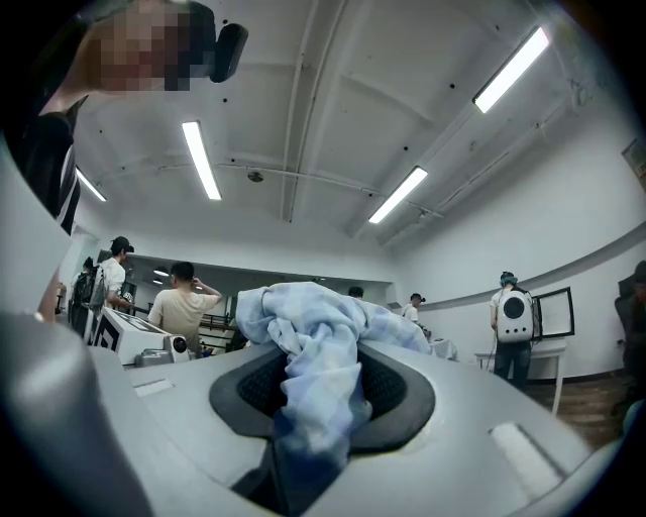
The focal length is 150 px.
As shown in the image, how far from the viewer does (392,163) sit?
2.015 metres

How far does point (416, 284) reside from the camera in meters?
3.127

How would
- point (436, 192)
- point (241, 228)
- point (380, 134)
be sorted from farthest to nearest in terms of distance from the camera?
point (241, 228), point (436, 192), point (380, 134)

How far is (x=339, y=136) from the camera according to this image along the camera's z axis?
5.654 ft

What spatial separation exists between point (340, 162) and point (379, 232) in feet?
7.238

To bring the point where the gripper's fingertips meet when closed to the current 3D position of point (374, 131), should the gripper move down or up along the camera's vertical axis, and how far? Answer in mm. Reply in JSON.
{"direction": "up", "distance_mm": 1815}

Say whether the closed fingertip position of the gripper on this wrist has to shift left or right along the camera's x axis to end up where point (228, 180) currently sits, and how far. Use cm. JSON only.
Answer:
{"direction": "left", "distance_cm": 177.1}

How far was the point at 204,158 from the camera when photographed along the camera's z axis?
1258mm

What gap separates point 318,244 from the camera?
3.438 m

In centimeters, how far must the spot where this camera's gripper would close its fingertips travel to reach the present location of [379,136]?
248.4

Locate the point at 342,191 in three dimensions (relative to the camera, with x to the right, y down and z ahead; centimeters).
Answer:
(35.8, -133.9, 265.4)

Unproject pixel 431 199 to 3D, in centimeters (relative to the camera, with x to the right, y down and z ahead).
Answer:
(200.2, -119.0, 235.6)

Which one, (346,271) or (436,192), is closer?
(436,192)

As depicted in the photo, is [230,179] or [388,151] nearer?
[388,151]

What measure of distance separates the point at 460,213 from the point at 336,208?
2428 mm

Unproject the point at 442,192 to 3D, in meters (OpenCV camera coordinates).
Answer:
(2.075, -1.242, 2.115)

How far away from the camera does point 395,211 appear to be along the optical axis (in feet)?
9.763

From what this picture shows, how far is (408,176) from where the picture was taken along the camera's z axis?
1588 millimetres

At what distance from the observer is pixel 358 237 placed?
380.3 cm

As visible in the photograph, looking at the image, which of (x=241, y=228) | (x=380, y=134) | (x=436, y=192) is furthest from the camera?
(x=241, y=228)

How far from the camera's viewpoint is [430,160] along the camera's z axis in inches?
61.80

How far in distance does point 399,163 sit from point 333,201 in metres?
1.389

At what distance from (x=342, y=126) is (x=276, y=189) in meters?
1.645

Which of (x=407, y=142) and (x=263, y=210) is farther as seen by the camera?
(x=263, y=210)

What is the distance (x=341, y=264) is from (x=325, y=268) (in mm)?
402

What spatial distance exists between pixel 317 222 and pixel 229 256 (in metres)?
2.102

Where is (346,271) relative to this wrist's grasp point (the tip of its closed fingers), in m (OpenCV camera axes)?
(0.538, 0.118, 3.317)
